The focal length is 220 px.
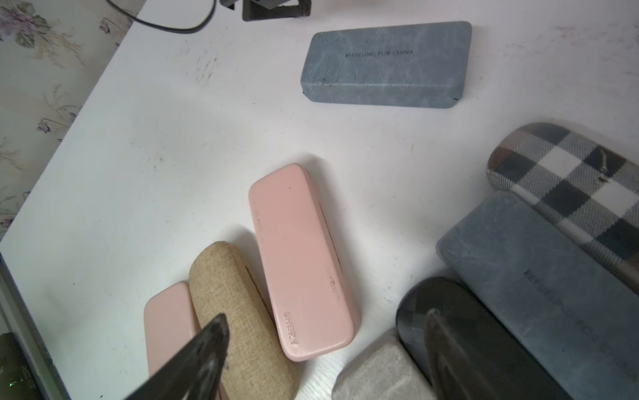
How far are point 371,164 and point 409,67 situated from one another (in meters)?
0.088

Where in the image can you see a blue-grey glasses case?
(383, 65)

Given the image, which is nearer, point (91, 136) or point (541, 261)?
point (541, 261)

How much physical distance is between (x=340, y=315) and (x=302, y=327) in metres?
0.035

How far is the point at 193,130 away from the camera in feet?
1.075

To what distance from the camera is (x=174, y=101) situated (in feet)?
1.173

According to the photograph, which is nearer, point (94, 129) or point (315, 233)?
point (315, 233)

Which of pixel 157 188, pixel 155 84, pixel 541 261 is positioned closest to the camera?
pixel 541 261

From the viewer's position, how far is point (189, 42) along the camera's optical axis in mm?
384

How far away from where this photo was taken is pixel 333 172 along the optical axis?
0.794ft

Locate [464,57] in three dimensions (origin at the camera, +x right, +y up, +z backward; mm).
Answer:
(126, 114, -194)

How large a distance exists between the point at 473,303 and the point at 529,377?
4.4cm

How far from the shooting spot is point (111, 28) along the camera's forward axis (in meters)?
0.491

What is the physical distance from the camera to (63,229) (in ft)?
1.242

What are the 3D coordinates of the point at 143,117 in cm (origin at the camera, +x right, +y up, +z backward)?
(-29.5, 12.8, -37.5)

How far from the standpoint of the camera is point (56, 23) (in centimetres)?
43.0

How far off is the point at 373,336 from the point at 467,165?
16.6cm

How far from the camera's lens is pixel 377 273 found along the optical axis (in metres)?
0.206
